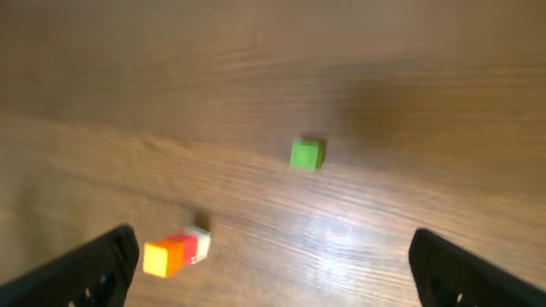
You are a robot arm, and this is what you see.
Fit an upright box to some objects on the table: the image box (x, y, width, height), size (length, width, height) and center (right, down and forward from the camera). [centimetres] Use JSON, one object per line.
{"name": "green cube", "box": [290, 140, 33, 31], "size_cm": [3.3, 3.2, 2.6], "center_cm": [3.9, 0.3, 31.3]}

